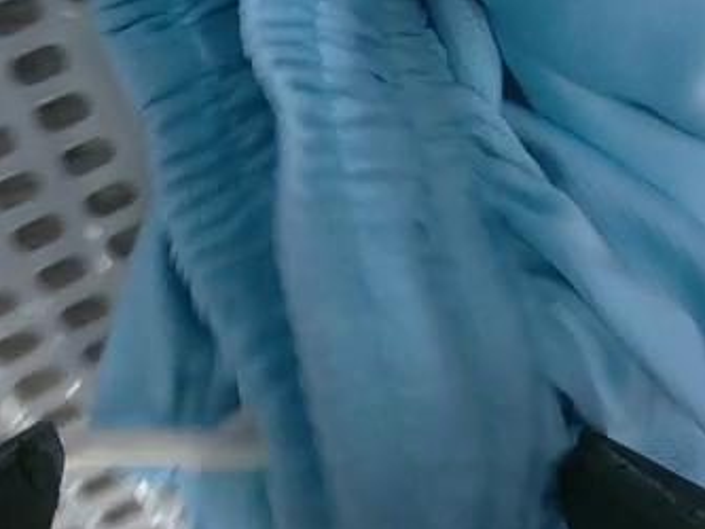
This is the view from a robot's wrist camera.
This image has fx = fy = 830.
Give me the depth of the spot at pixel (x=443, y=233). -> 0.131 m
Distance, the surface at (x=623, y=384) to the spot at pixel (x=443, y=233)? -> 0.038 m
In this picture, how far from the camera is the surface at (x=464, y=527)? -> 0.128 m
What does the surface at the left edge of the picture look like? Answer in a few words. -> Pale plastic with rows of holes
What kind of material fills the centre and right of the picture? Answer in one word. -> Fabric
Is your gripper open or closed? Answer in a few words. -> It is open.
